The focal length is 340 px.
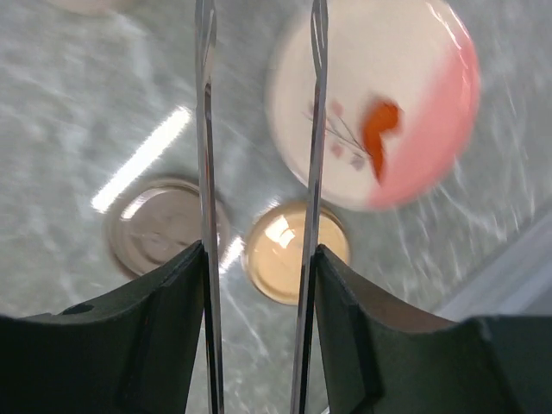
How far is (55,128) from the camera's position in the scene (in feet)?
0.97

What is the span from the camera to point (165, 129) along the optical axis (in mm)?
311

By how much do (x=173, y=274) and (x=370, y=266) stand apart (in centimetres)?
31.9

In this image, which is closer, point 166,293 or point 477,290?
point 166,293

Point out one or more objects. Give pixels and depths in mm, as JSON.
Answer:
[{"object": "pink-and-cream plate", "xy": [414, 147], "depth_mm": 344}]

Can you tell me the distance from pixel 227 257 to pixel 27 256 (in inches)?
7.58

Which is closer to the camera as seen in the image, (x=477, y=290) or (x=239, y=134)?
(x=239, y=134)

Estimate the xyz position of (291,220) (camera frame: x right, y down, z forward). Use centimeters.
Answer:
(1.6, 1.1, 34.1)

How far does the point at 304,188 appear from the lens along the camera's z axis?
13.64 inches

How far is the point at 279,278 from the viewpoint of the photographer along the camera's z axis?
36.1 centimetres

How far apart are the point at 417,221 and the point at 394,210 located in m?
0.03

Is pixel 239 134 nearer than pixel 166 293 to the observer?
No

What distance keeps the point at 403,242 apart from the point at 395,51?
0.20 meters

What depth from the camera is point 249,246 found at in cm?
34.7

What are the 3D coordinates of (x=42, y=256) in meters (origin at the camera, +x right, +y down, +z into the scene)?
(-0.226, 0.046, 0.325)

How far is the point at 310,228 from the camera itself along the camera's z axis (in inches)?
13.66

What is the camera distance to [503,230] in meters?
0.40

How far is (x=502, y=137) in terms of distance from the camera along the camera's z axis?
36.6 centimetres
